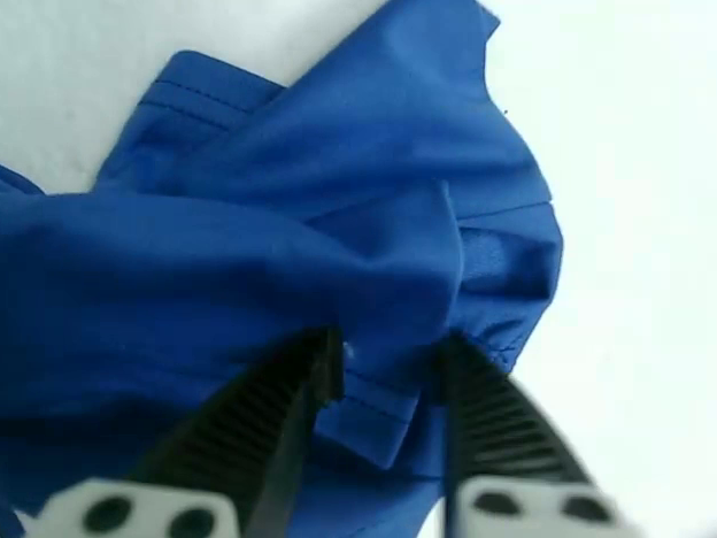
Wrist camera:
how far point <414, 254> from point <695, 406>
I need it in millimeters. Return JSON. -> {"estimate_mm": 110}
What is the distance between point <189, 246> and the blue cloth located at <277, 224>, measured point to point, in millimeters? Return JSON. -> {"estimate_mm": 24}
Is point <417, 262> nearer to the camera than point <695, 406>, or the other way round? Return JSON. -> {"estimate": "point <417, 262>"}
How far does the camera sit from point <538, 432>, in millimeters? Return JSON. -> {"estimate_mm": 93}
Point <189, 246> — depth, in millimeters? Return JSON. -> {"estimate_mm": 137}
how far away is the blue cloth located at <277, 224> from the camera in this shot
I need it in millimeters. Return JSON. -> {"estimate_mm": 140}
